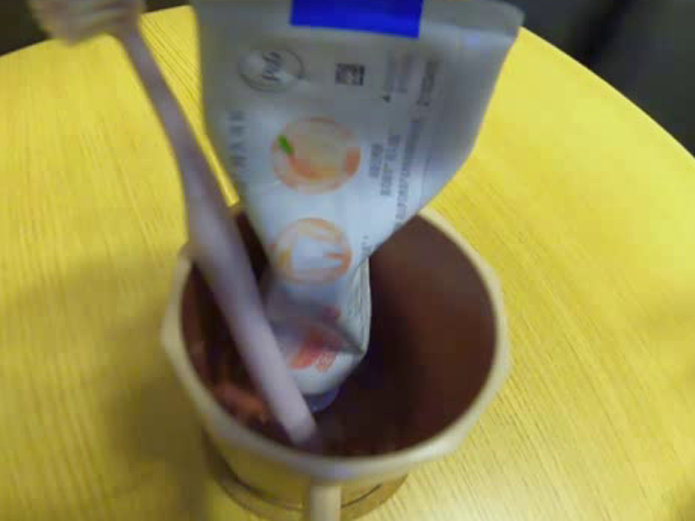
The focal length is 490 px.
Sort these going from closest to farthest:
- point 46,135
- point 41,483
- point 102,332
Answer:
point 41,483, point 102,332, point 46,135

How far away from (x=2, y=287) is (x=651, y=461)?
0.358 metres

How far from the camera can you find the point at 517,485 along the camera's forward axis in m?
0.185

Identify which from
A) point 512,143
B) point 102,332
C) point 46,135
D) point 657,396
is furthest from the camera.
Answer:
point 512,143

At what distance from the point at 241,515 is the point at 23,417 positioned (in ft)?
0.354

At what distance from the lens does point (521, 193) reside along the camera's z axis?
300mm

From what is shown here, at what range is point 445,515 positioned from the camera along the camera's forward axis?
0.172 m

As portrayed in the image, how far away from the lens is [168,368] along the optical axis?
19.1 centimetres

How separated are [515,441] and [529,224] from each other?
14.8cm

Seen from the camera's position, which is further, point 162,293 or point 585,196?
point 585,196

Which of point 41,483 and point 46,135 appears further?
point 46,135

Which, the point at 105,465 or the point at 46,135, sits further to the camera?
the point at 46,135

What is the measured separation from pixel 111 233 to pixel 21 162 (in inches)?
4.15

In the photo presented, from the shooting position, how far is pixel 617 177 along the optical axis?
0.342m

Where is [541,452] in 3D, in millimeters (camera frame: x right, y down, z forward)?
(94, 94, 197)

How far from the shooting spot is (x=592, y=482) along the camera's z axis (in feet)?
0.628

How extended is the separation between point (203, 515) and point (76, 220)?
0.185m

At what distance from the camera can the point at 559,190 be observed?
31.2cm

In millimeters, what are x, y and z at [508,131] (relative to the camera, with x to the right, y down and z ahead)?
(122, -115, 343)

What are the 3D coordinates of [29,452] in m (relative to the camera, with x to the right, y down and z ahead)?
(-0.132, 0.086, 0.155)

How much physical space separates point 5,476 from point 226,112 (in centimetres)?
18.8

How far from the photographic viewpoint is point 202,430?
0.177 meters

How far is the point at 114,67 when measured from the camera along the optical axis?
332 millimetres
